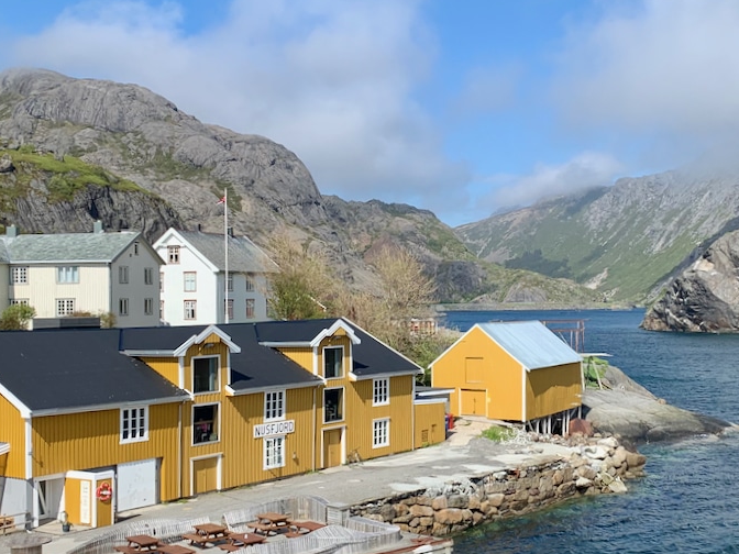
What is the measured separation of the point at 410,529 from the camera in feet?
143

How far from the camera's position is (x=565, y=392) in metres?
71.2

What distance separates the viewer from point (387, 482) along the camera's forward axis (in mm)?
47393

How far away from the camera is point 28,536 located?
109 feet

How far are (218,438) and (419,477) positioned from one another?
1040 cm

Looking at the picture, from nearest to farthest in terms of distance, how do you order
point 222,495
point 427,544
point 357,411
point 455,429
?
point 427,544
point 222,495
point 357,411
point 455,429

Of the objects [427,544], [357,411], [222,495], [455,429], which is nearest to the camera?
[427,544]

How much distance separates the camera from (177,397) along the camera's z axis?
43.1 metres

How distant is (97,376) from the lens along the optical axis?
42140 millimetres

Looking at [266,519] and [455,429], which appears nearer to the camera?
[266,519]

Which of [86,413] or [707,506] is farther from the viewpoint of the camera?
[707,506]

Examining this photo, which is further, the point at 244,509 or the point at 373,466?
the point at 373,466

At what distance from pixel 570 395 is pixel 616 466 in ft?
41.6

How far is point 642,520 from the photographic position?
4915cm

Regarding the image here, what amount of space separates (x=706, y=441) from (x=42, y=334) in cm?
5101

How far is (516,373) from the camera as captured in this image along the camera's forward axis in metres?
65.4

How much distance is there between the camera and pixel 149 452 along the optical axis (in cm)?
4192

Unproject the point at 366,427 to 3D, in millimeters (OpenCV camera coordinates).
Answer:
(-96, 8360, 54000)

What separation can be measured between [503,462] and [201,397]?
18.4 meters

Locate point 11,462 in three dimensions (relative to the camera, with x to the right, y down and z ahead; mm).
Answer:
(-13528, 7099, 38351)

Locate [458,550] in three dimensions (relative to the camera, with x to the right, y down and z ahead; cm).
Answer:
(405, 1246, 4380)

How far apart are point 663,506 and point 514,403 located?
1530 centimetres

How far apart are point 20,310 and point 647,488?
168 feet
